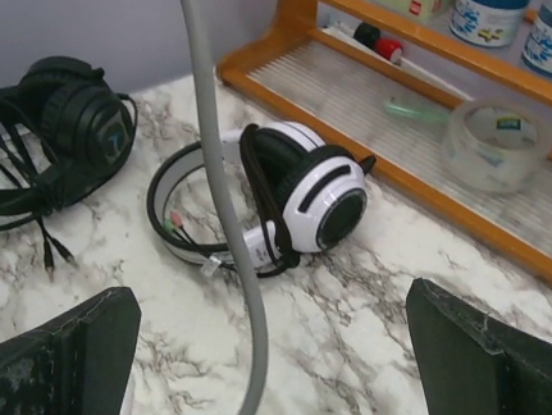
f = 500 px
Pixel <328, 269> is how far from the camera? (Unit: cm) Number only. 48.7
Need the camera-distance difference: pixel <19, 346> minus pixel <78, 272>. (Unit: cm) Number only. -38.6
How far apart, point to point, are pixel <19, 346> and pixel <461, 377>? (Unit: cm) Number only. 8.6
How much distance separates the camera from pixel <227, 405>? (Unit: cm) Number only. 39.3
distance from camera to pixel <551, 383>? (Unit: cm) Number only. 6.9
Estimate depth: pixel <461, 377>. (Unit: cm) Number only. 9.9
